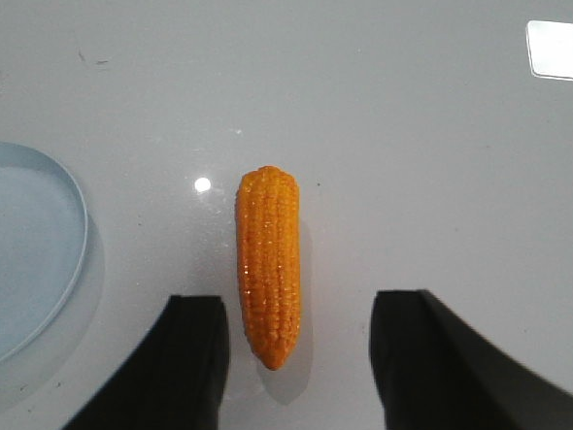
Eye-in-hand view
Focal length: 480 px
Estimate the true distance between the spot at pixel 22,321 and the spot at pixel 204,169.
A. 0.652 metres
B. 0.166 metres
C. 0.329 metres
B.
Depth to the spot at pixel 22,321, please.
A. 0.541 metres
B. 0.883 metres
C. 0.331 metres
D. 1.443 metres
C.
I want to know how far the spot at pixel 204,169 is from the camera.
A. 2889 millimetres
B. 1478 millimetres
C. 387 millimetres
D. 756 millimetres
C.
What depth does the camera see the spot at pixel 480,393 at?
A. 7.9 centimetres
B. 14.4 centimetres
A.
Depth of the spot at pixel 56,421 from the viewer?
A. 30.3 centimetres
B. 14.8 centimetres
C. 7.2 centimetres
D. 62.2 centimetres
A.
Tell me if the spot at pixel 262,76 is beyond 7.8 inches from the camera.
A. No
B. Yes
B.
